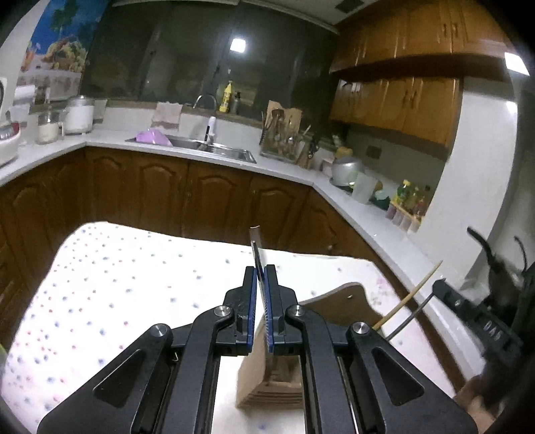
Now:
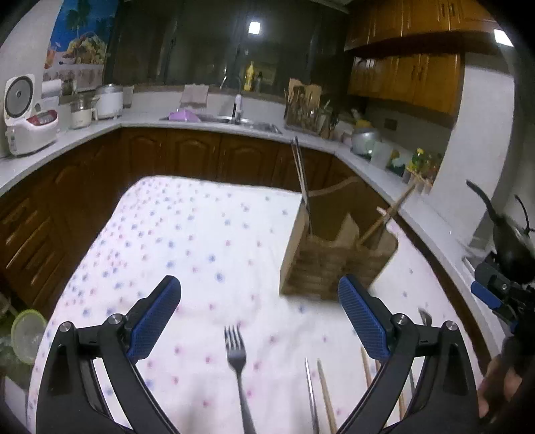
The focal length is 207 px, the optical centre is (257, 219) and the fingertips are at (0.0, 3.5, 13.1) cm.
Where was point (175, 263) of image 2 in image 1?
[104, 359]
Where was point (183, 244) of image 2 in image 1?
[116, 330]
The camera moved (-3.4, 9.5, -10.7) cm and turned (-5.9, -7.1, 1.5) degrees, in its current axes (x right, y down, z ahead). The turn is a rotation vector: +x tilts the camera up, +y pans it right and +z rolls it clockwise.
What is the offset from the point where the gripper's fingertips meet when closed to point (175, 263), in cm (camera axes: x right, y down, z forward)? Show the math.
Same point in image 1: (104, 359)
Lens distortion: too large to triangulate
Depth ≈ 30.9 cm
Right of the camera ≈ -13.2 cm
Down from the camera ≈ 7.2 cm
From the fingertips = (right, down, depth) − fingertips = (-13.2, 7.2, 30.9) − (0.0, 3.5, 13.1) = (-13.2, 3.7, 17.8) cm
Would closing now pinch that exact spot? no
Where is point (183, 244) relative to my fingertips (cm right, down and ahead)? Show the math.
Same point in image 1: (116, 330)
Lens distortion: too large to triangulate
Depth ≈ 34.9 cm
Right of the camera ≈ -13.2 cm
Down from the camera ≈ 4.5 cm
From the fingertips = (right, down, depth) − fingertips = (-13.2, 4.5, 34.9) − (0.0, 3.5, 13.1) = (-13.2, 1.0, 21.8) cm
Would closing now pinch that exact spot? no
